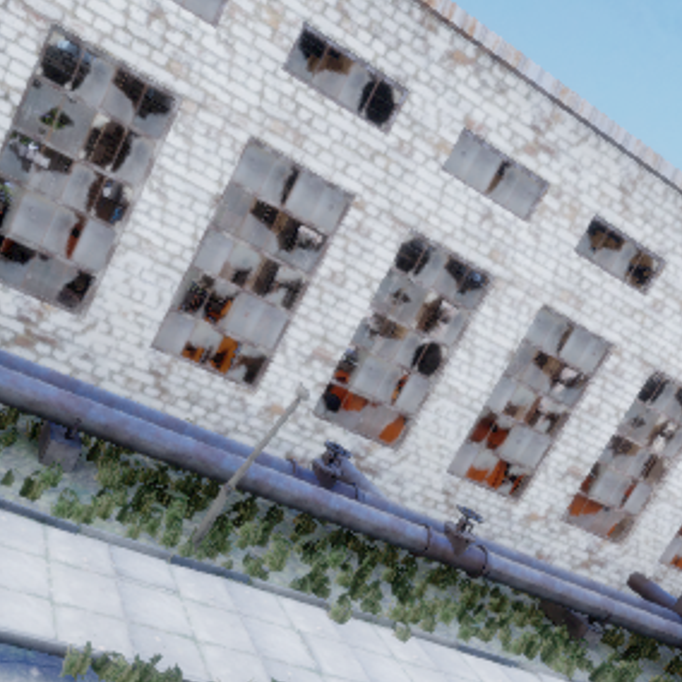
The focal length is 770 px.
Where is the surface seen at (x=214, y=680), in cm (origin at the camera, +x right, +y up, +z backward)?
(-156, -416, -893)

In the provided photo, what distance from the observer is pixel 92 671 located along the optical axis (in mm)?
7692

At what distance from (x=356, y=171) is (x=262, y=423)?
6309mm

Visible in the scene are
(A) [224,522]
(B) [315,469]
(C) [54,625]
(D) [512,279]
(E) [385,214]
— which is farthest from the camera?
(D) [512,279]

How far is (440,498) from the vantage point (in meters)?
21.6

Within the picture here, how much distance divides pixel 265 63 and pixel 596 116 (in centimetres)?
831

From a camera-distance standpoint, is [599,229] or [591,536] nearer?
[591,536]

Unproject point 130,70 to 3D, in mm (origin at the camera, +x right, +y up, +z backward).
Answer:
(-4362, 5450, -15737)

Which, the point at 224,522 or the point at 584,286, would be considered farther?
the point at 584,286

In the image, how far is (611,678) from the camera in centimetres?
1668

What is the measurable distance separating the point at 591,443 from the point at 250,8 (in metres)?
14.9

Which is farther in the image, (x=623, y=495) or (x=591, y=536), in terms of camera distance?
(x=623, y=495)

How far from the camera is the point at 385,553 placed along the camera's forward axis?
16.8m

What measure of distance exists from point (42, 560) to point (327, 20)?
12687mm

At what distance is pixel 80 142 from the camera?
32.4 metres

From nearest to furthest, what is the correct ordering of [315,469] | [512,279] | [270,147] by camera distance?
1. [315,469]
2. [270,147]
3. [512,279]

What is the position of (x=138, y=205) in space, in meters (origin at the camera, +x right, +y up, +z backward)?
(-4.41, 2.87, -16.30)

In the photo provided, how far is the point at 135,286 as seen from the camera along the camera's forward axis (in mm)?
16696

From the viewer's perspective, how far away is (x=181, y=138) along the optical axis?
643 inches

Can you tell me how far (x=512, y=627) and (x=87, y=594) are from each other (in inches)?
439

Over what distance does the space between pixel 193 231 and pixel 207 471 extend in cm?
585

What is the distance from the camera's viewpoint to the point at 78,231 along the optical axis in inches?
1155

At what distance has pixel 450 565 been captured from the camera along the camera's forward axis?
16609mm
